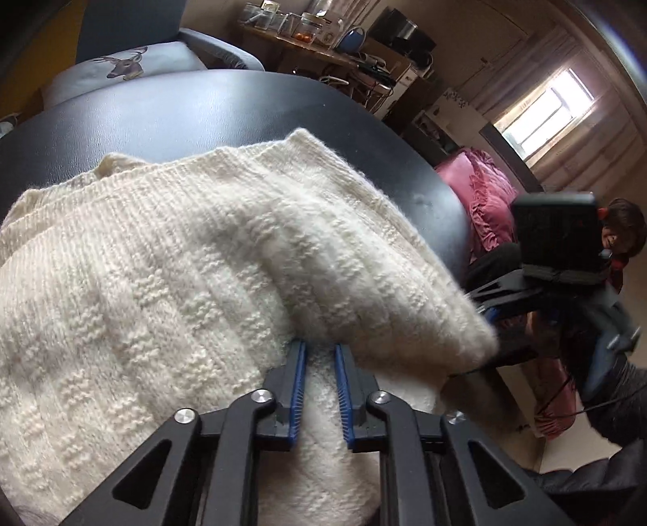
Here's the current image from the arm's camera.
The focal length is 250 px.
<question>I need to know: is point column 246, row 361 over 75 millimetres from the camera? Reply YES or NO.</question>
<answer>YES</answer>
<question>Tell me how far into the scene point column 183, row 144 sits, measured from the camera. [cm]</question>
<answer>roughly 19.9 centimetres</answer>
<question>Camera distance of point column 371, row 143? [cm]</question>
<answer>roughly 40.2 centimetres</answer>
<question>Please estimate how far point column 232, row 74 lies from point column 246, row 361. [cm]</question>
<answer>roughly 47.7 centimetres</answer>
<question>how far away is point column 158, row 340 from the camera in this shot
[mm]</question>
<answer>roughly 88 millimetres</answer>
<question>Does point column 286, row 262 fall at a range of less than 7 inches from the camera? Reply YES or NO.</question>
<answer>YES</answer>
